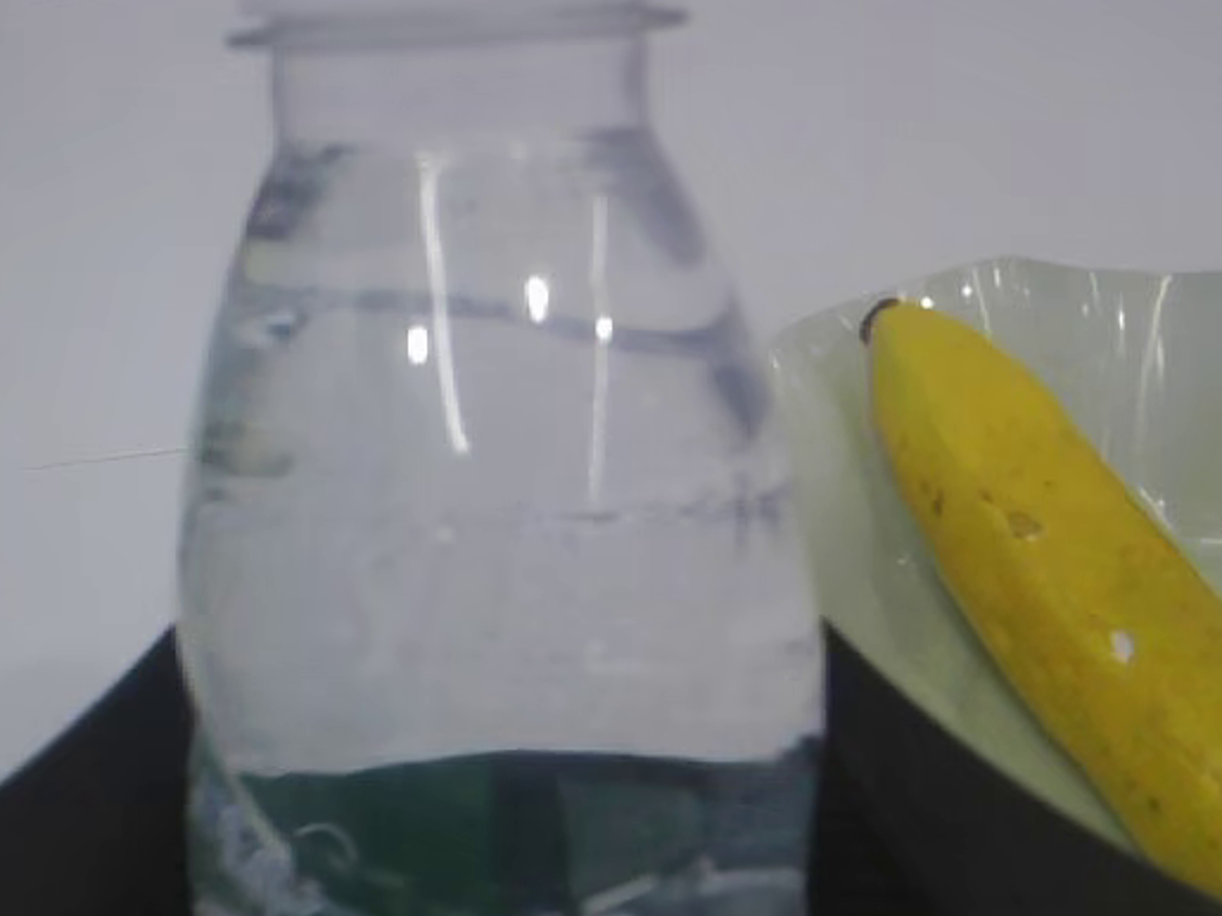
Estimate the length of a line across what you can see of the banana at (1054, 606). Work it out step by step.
True size ~ 4.0 cm
Edge pixels: (995, 654), (1155, 525)
Size in pixels = sqrt((1155 - 995)**2 + (654 - 525)**2) = 206 px
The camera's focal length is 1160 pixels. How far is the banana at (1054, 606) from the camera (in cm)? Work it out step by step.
Distance = focal length * true size / size in pixels = 1160 * 4.0 / 206 = 22.5 cm
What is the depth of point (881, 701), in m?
0.091
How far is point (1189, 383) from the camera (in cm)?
27.9
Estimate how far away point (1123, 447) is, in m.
0.280
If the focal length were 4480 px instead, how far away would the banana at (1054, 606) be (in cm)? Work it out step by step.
Distance = focal length * true size / size in pixels = 4480 * 4.0 / 206 = 87.0 cm
